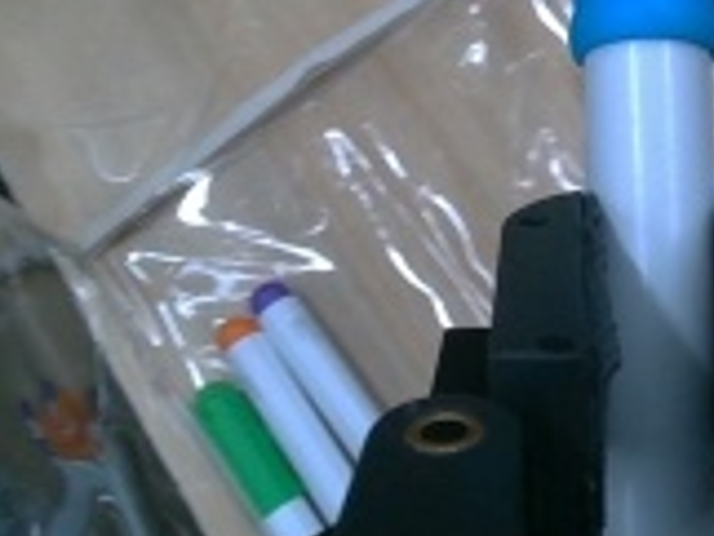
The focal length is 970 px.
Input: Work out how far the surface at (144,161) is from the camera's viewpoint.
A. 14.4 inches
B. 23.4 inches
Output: A
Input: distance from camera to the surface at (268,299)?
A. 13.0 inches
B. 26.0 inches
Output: A
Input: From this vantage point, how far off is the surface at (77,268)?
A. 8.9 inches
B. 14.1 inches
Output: B
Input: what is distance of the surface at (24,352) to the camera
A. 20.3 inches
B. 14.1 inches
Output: B
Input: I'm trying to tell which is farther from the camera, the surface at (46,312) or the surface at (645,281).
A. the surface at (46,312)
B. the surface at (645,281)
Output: A
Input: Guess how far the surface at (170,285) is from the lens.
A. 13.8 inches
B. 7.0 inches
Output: A
